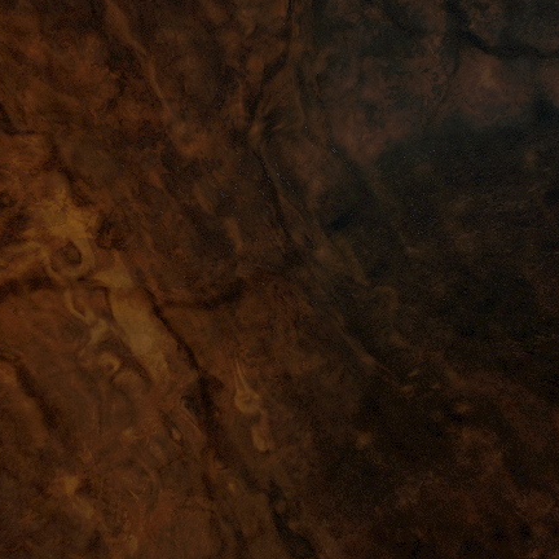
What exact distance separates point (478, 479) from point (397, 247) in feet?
8.44

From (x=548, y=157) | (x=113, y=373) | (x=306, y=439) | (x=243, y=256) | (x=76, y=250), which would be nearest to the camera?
(x=76, y=250)

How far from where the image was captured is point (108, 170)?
2.65m

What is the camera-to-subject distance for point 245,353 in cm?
259

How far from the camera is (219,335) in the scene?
2.59 metres

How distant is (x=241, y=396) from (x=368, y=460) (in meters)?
0.84

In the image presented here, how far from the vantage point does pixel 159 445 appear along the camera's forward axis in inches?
97.3

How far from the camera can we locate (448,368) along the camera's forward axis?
281 centimetres

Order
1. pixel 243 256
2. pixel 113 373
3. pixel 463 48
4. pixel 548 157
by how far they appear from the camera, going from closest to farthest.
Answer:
pixel 113 373 < pixel 243 256 < pixel 548 157 < pixel 463 48

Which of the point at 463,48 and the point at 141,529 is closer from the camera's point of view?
the point at 141,529

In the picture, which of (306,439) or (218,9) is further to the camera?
(218,9)

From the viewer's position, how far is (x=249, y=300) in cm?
297

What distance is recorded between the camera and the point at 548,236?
350 centimetres

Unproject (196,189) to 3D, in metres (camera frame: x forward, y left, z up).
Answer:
(3.52, 0.72, 0.78)

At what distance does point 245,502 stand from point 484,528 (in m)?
1.30

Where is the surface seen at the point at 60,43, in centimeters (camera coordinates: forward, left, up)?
(238, 129, 140)

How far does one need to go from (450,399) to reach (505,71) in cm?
521

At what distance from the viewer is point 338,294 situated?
13.0 ft

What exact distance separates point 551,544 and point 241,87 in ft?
13.8

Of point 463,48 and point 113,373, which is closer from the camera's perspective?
point 113,373

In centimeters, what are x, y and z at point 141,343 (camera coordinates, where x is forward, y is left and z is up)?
(244, 80, -37)

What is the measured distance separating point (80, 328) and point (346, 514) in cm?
179

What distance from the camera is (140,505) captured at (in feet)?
7.80
